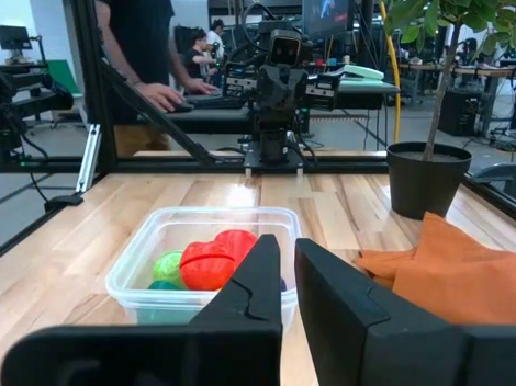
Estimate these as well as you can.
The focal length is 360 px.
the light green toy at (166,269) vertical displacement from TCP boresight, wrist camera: 13.9 centimetres down
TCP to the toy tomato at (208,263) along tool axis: 18.5 centimetres
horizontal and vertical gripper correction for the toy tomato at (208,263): 4.8 centimetres left, 11.8 centimetres down
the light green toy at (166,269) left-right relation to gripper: left
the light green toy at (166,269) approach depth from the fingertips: 20.8 centimetres
